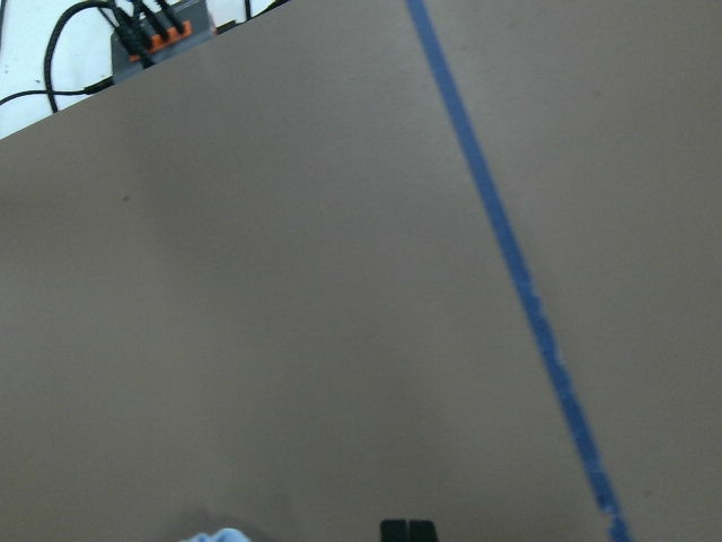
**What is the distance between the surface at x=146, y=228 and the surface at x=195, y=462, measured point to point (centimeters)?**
Just about 15.0cm.

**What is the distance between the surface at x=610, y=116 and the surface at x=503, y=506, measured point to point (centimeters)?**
Just about 22.4cm.

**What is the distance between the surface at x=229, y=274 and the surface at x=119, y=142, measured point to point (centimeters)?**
Just about 12.1cm.

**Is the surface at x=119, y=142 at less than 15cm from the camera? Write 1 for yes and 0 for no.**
0

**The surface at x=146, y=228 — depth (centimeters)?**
33.7cm.

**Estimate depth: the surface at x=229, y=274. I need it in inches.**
Approximately 12.8in.

